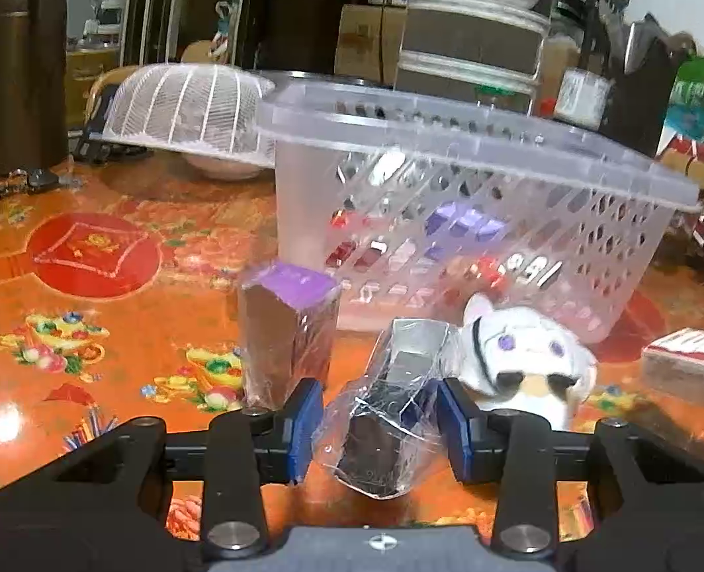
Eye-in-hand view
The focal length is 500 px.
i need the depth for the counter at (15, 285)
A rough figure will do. 29 cm
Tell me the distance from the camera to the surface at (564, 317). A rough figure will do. 30 cm
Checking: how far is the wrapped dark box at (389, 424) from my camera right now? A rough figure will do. 13 cm
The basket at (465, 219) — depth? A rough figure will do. 26 cm
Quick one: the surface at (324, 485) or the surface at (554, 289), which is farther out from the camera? the surface at (554, 289)
